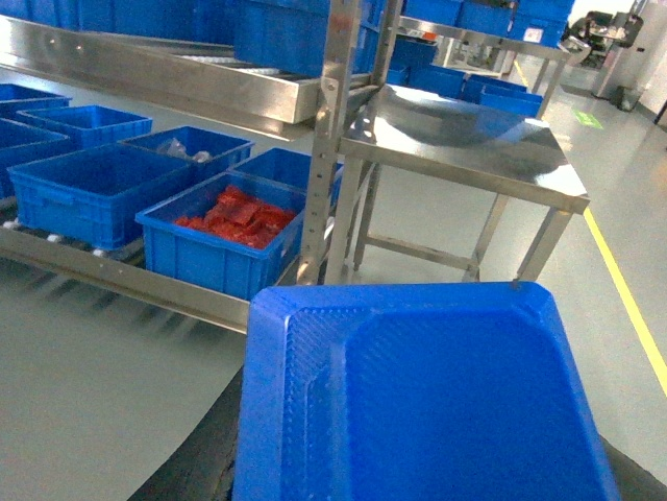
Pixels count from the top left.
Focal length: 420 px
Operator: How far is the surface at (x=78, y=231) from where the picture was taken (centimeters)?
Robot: Roughly 116.4 centimeters
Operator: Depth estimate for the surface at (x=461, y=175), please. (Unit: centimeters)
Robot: Roughly 90.7 centimeters
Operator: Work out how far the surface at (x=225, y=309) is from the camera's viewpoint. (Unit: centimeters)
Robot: Roughly 108.3 centimeters
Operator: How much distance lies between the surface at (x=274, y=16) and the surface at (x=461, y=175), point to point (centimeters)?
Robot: Roughly 69.4 centimeters
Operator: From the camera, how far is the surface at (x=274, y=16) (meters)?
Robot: Roughly 1.140 meters
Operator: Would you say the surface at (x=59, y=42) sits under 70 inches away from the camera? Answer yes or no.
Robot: Yes
